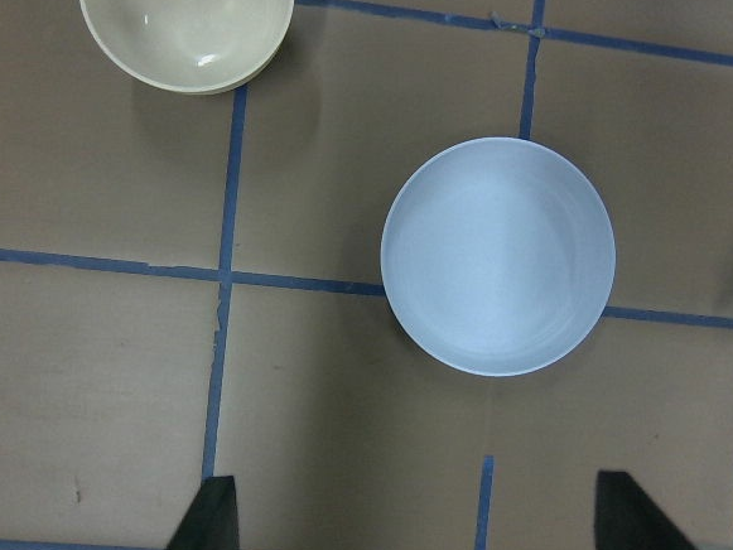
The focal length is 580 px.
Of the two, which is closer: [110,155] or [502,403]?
[110,155]

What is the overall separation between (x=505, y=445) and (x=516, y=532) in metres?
0.080

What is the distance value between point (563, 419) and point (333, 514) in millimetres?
223

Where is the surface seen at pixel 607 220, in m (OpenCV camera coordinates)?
(0.207, -0.047, 0.502)

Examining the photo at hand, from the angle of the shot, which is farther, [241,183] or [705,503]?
[705,503]

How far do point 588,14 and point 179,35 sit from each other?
0.360m

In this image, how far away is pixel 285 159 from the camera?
504mm

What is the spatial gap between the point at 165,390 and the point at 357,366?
16.5cm

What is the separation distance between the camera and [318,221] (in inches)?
19.99

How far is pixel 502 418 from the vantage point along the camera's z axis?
0.526 metres

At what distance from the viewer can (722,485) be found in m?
0.544

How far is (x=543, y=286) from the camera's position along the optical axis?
1.725 ft

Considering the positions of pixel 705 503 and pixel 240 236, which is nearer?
pixel 240 236

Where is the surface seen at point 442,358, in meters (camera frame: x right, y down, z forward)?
(0.063, 0.070, 0.489)

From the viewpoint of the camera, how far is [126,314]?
495mm

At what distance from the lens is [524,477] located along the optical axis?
0.528m

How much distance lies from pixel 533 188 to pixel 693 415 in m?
0.260

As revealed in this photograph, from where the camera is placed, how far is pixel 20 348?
19.25 inches

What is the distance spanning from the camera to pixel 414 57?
51.1cm

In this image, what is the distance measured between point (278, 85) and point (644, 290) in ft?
1.238

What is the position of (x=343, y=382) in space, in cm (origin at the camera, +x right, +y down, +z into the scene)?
(-2.0, 9.5, 51.2)
